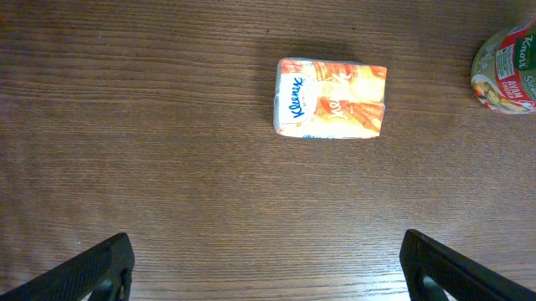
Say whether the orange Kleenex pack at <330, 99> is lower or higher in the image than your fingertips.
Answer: Higher.
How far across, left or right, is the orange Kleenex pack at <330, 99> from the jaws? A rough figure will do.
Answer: 4 centimeters right.
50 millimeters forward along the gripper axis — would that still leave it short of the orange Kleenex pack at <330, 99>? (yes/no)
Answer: Yes.
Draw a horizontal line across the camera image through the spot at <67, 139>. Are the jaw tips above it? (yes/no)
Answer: No.
